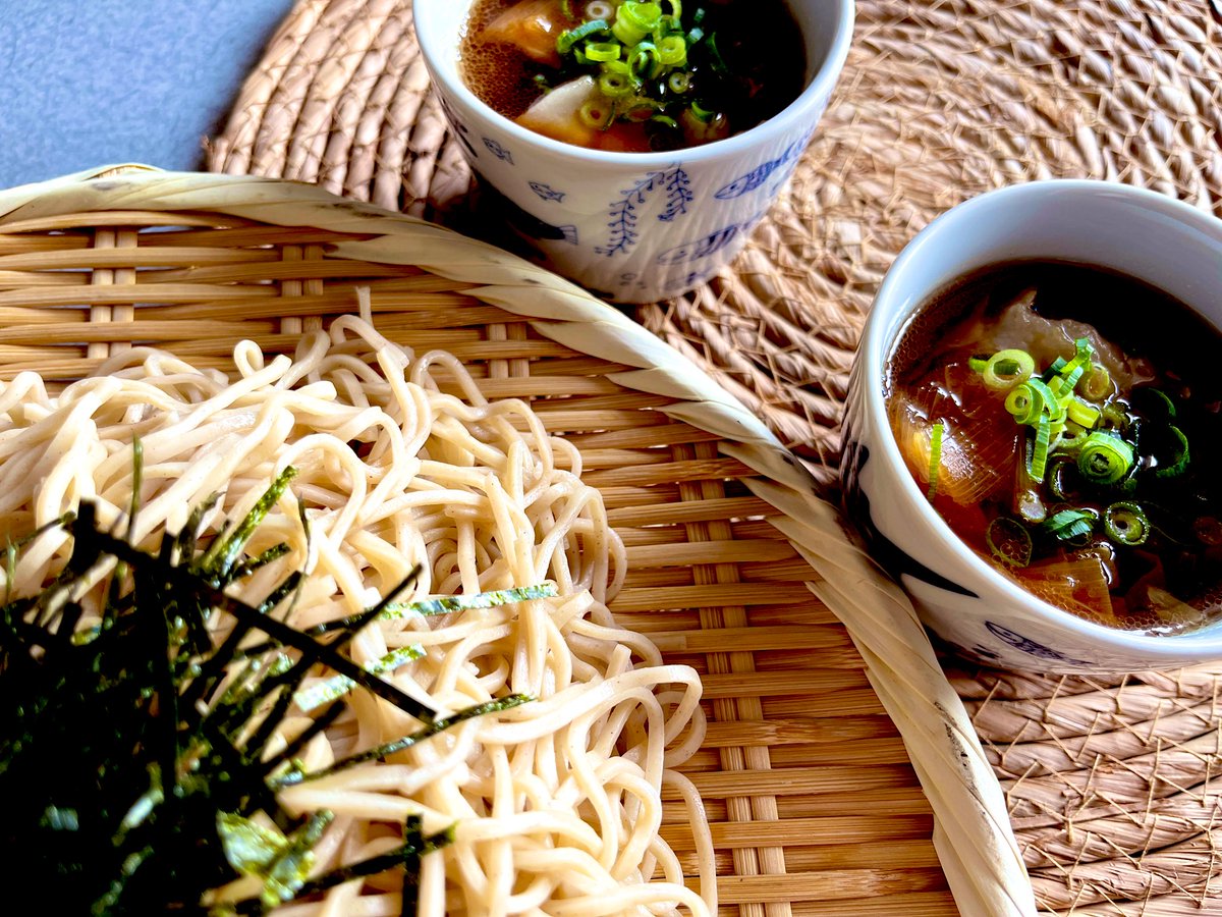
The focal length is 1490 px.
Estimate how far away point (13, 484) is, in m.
0.24
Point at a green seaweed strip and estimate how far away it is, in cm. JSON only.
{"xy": [404, 741], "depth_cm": 21.9}
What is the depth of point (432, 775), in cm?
22.0
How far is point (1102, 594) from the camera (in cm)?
24.6
